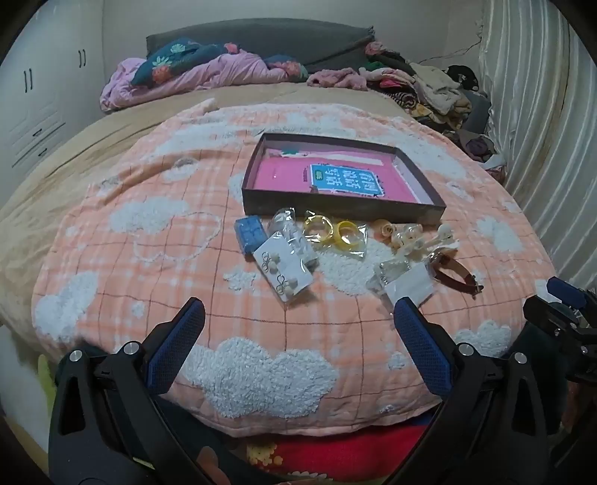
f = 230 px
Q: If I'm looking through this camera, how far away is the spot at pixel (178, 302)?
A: 8.4 inches
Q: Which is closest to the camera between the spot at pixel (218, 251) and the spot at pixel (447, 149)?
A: The spot at pixel (218, 251)
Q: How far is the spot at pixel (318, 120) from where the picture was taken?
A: 26.0 inches
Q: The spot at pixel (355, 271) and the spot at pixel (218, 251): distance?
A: 6.4 inches
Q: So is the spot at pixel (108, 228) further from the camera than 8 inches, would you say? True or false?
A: True
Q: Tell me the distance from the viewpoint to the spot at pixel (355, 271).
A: 10.3 inches
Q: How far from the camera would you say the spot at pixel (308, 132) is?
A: 21.7 inches
